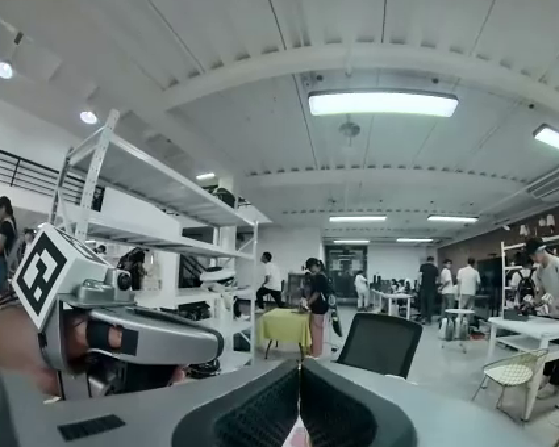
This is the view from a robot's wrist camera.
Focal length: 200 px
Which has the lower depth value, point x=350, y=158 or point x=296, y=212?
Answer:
point x=350, y=158
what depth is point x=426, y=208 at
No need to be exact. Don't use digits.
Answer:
four hundred fourteen centimetres
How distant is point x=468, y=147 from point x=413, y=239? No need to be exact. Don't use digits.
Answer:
three hundred forty-seven centimetres
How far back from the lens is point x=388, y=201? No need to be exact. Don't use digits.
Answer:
four hundred ten centimetres
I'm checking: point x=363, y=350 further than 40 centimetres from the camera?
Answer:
yes
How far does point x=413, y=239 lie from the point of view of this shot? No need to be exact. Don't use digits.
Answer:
four hundred eighty-four centimetres
